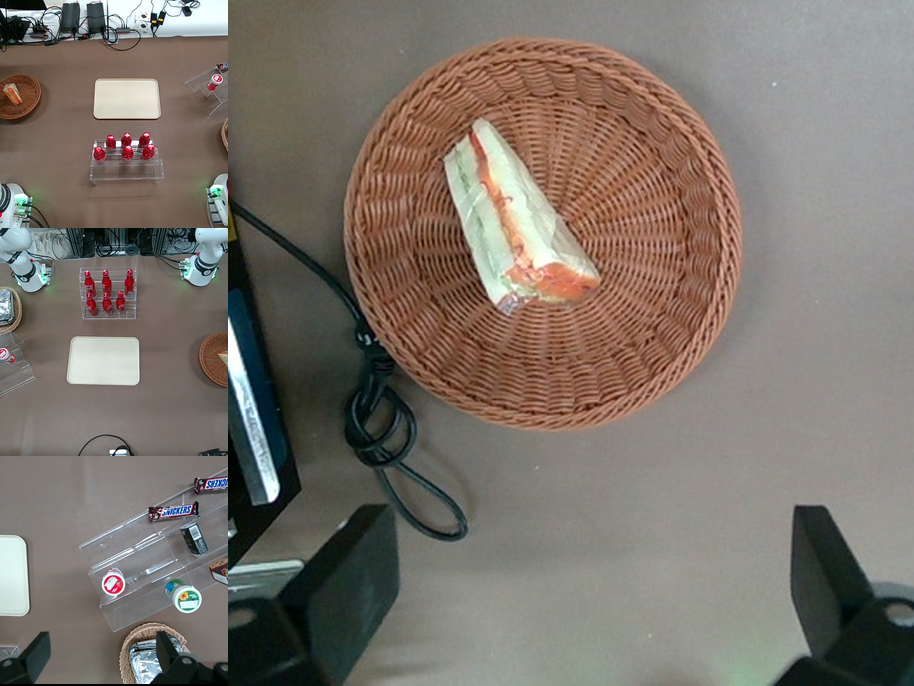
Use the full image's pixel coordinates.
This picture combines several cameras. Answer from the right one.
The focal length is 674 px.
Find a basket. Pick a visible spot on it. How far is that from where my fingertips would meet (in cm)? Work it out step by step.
Where the fingertips would meet: pixel (600, 516), depth ≈ 16.3 cm
Basket: pixel (653, 250), depth ≈ 53.8 cm
Ahead = object depth − fingertip depth = 53.8 − 16.3 = 37.5 cm
Right of the fingertips ≈ 1.5 cm
Down from the fingertips ≈ -9.3 cm
Distance = √(ahead² + right² + down²) = √(37.5² + 1.5² + (-9.3)²) = 38.7 cm
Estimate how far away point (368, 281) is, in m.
0.501
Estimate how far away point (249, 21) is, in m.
0.500
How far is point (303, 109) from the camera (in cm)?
51.8
